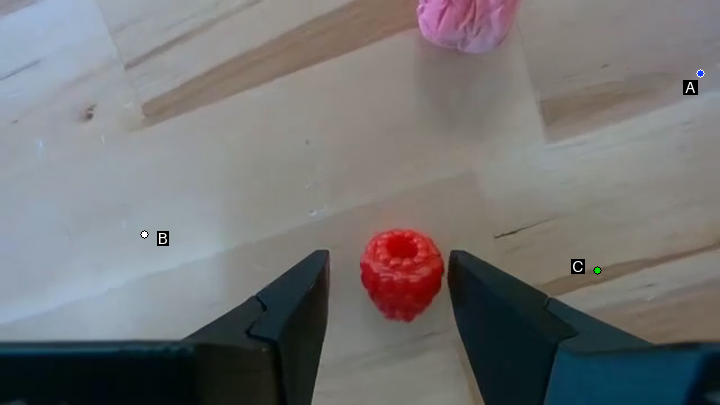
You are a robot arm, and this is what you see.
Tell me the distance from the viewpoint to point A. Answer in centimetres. 10.1 centimetres
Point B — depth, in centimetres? 11.4 centimetres
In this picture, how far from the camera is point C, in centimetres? 11.1 centimetres
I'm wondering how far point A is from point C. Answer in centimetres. 6.2 centimetres
